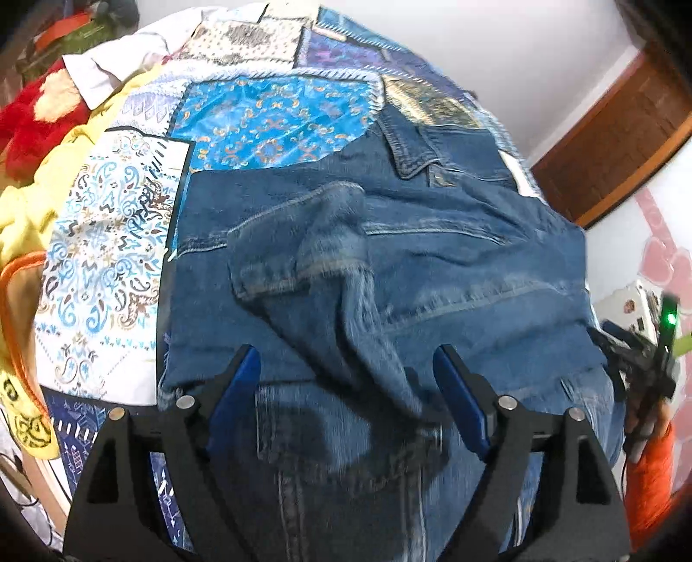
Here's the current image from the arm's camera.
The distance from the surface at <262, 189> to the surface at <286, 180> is 23 millimeters.
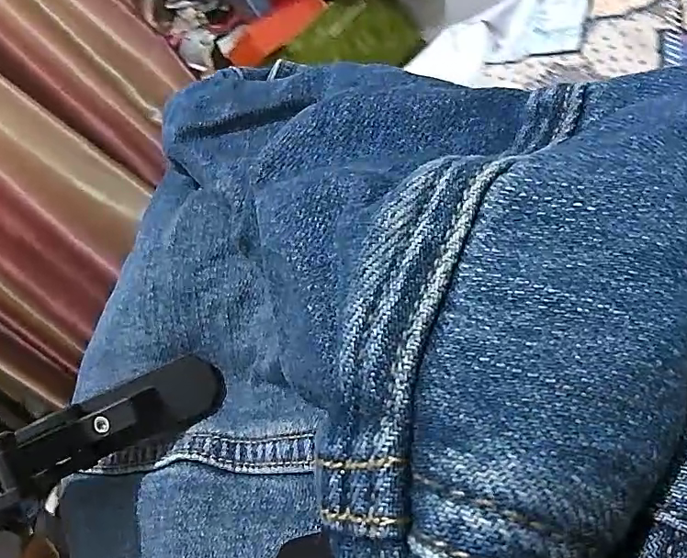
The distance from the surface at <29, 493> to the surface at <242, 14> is 1634 millimeters.
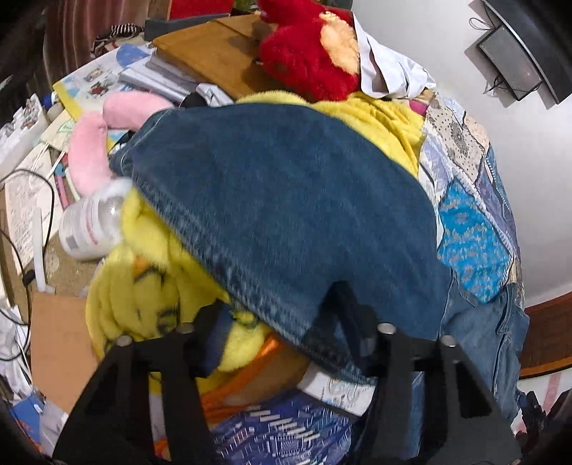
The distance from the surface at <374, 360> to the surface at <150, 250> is 124 millimeters.
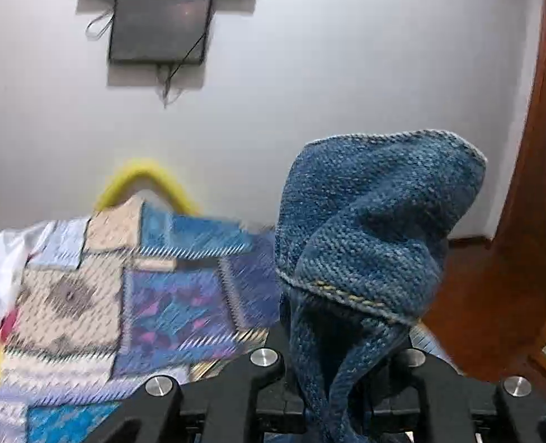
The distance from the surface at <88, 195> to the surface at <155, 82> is 583 millimeters.
